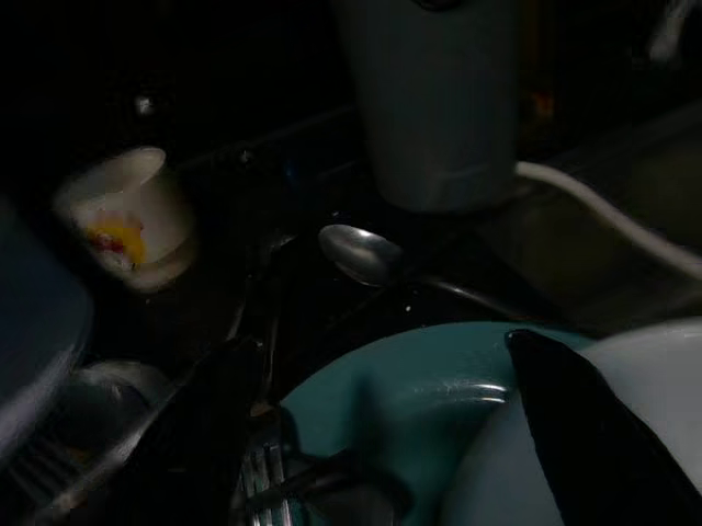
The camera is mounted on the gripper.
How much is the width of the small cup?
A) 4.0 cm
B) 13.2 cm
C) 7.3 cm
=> C)
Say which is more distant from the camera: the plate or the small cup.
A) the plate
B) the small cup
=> B)
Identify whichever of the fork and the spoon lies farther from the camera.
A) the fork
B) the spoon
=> B)
